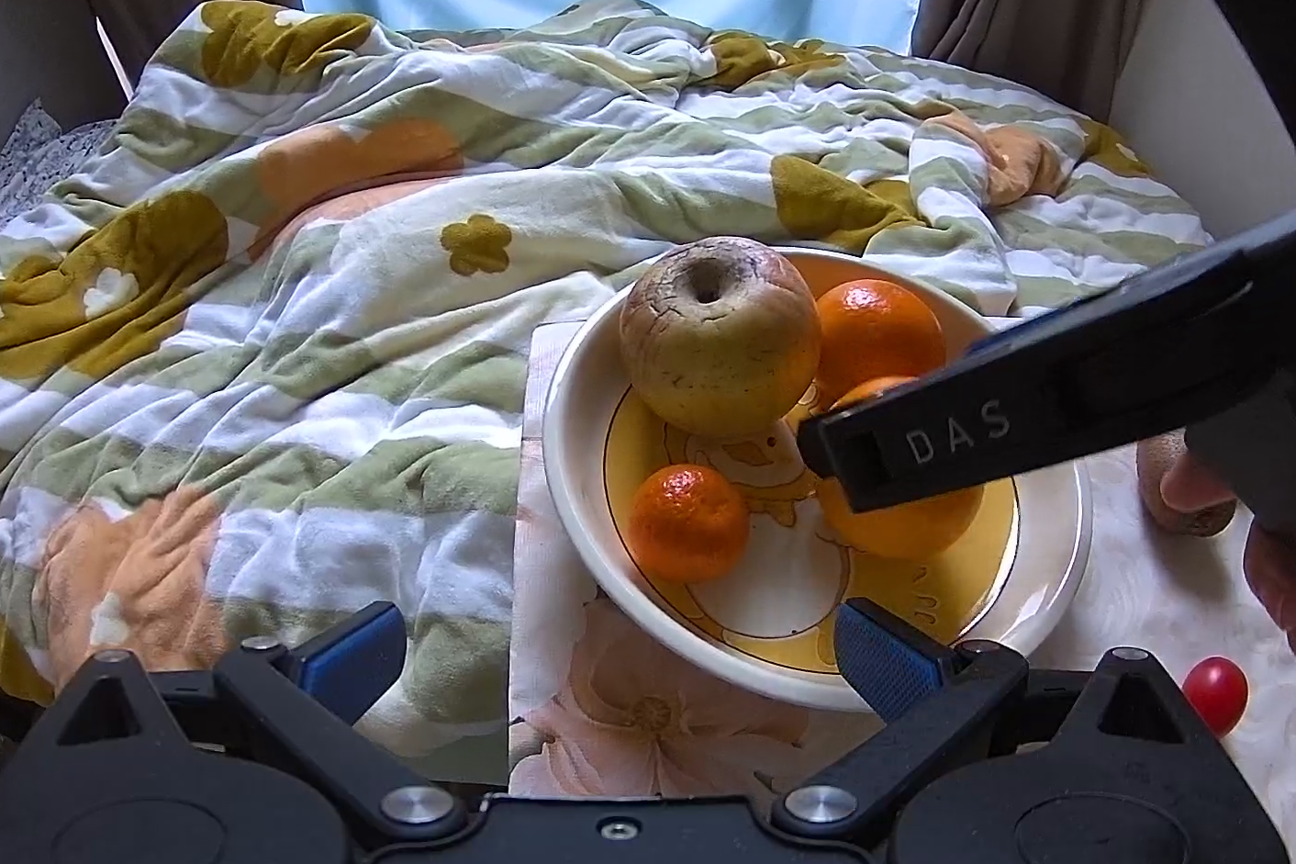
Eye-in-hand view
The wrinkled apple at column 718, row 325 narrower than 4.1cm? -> Nope
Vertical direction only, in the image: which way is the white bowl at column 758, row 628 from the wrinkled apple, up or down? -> Down
